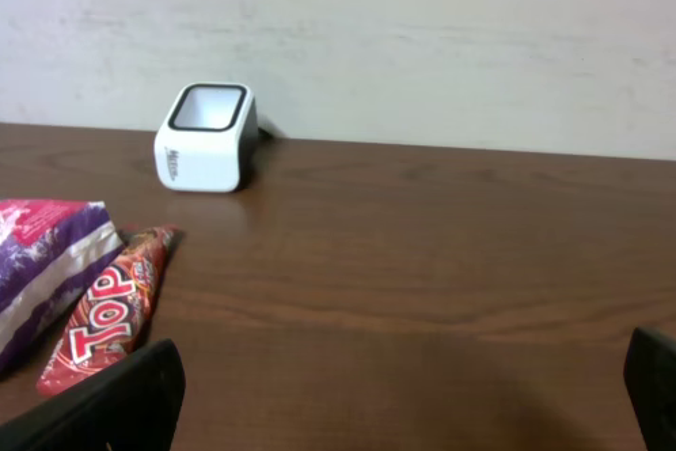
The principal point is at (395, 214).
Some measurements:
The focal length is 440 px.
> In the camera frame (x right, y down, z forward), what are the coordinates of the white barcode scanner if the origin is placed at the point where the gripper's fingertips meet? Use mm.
(-196, -118, 362)
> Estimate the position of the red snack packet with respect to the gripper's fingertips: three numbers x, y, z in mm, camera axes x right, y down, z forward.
(-191, 34, 199)
